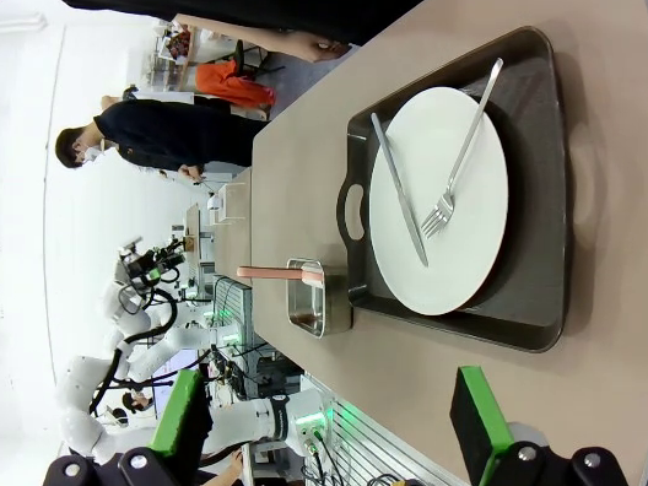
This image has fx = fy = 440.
closest between the tray at pixel column 546, row 181 and the table at pixel column 631, row 365	The table.
closest between point column 43, row 307 and point column 257, row 365	Point column 257, row 365.
point column 46, row 390 camera distance	380cm.
point column 53, row 247 distance to camera	393cm.
